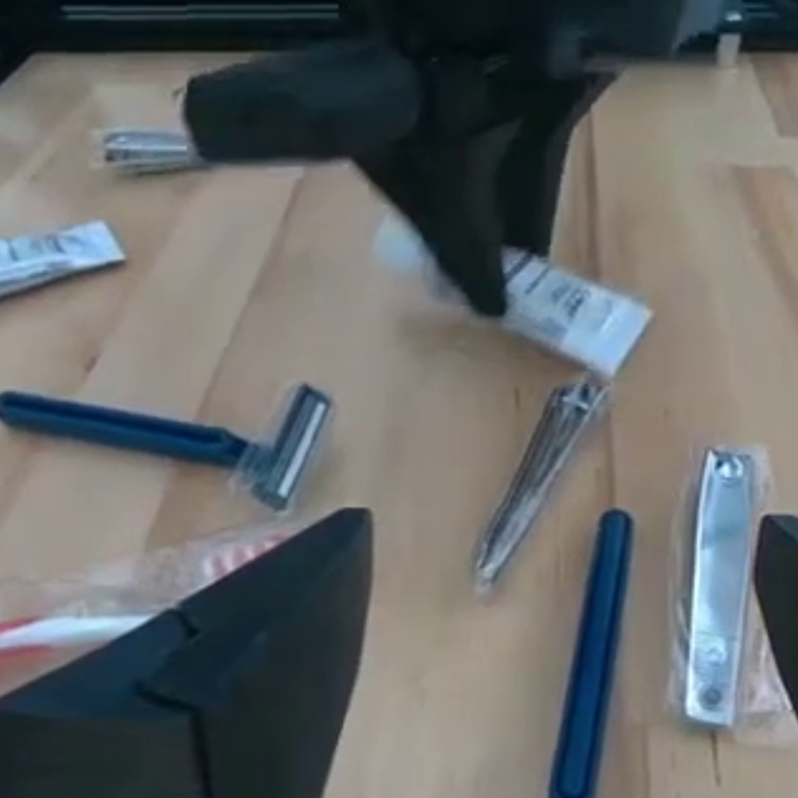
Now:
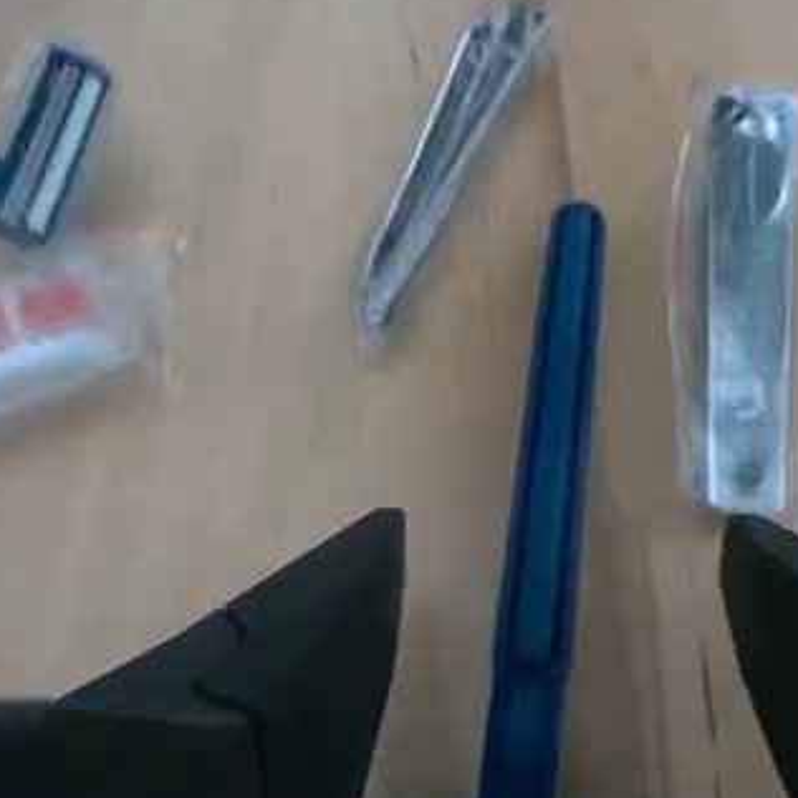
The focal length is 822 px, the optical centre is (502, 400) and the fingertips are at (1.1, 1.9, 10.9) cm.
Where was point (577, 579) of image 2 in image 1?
[602, 742]
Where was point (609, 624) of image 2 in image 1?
out of view
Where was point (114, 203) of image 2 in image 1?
[324, 480]
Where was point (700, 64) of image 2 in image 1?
[705, 419]
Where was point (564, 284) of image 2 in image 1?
[605, 561]
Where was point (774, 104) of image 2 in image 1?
[744, 456]
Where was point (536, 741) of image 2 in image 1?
out of view
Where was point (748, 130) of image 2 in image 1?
[726, 473]
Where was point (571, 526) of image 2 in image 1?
[603, 700]
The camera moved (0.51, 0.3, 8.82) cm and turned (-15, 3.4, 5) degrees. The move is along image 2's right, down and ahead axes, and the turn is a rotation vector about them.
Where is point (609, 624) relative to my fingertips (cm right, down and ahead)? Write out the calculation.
Same point in image 1: out of view, so can't triangulate
Depth ≈ 11.8 cm
Right of the camera = (x - centre x) · depth / focal length = (609 - 502) · 11.8 / 822 = 1.5 cm
Down from the camera = (y - centre y) · depth / focal length = (624 - 400) · 11.8 / 822 = 3.2 cm
Offset = (right, down, depth) - fingertips = (1.5, 3.2, 11.8) - (1.1, 1.9, 10.9) = (0.4, 1.3, 0.9) cm
Is that point where the fingertips would close? maybe
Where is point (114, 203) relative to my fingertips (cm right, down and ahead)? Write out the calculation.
Same point in image 1: (324, 480)
Lens distortion: small
With the camera's turn undone = (324, 480) rotated by (15, -3.4, -5) degrees = (269, 281)
Parallax in x = 269 - 114 = 155 px
Pixels from centre = 269 - 502 = -233 px
Depth = (focal length · move right - pixels from centre · move ahead) / parallax = (822 · 0.51 - (-233) · 8.82) / 155 = (419.22 - (-2055.06)) / 155 = 2474.28 / 155 = 16.0 cm
Right of the camera = (x - centre x) · depth / focal length = (114 - 502) · 16.0 / 822 = -7.6 cm
Down from the camera = (y - centre y) · depth / focal length = (203 - 400) · 16.0 / 822 = -3.8 cm
Offset = (right, down, depth) - fingertips = (-7.6, -3.8, 16.0) - (1.1, 1.9, 10.9) = (-8.7, -5.7, 5.1) cm
Is that point where the fingertips would close? no
